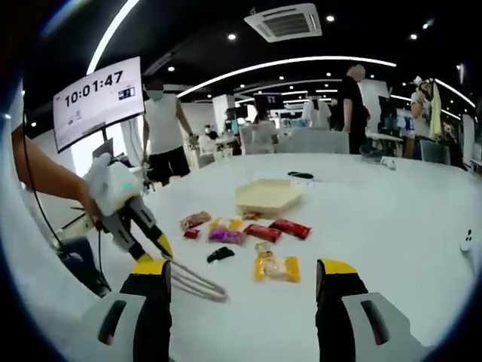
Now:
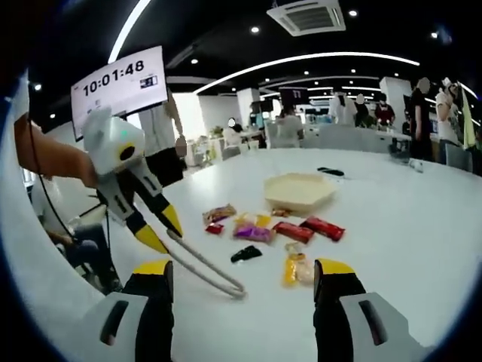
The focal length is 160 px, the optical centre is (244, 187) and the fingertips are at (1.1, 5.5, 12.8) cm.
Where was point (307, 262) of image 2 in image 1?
[275, 259]
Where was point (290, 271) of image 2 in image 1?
[259, 267]
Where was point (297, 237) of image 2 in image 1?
[266, 237]
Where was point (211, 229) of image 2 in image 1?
[188, 234]
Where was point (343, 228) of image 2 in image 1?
[309, 228]
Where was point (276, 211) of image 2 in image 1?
[246, 215]
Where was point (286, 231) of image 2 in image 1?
[256, 233]
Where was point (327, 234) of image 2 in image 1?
[294, 233]
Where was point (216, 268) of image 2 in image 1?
[199, 276]
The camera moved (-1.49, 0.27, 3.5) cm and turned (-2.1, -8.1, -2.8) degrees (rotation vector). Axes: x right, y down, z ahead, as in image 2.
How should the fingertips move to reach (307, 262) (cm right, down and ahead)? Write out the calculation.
Same point in image 1: (275, 259)
Lens distortion: too large to triangulate
Estimated depth: about 20.5 cm
Right of the camera: about 9.5 cm
Down from the camera: about 11.3 cm
From the fingertips = (right, down, depth) - fingertips = (9.5, 11.3, 20.5) - (1.1, 5.5, 12.8) = (8.4, 5.8, 7.7) cm
Between the fingers? no
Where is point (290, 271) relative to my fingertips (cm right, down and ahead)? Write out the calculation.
Same point in image 1: (259, 267)
Lens distortion: too large to triangulate
Estimated depth: about 20.2 cm
Right of the camera: about 6.7 cm
Down from the camera: about 12.4 cm
From the fingertips = (right, down, depth) - fingertips = (6.7, 12.4, 20.2) - (1.1, 5.5, 12.8) = (5.6, 6.9, 7.4) cm
Between the fingers? no
